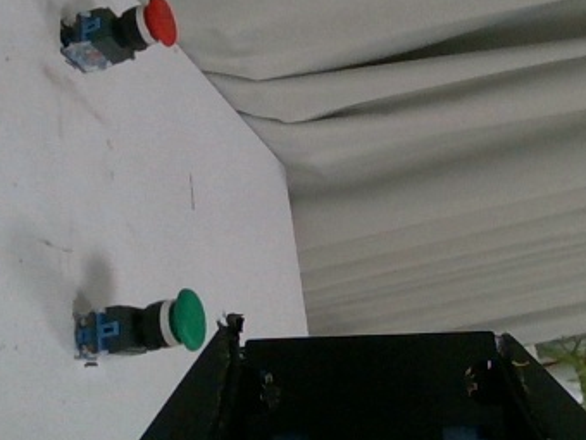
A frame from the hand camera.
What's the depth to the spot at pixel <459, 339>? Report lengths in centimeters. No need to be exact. About 9cm
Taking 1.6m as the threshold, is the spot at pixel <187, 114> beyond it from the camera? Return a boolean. False
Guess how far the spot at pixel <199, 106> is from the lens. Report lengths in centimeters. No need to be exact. About 73cm
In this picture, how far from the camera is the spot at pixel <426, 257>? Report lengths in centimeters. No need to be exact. About 131cm
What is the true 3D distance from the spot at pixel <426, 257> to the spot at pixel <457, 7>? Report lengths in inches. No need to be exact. About 28in
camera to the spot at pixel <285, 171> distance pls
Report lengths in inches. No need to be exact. About 41in
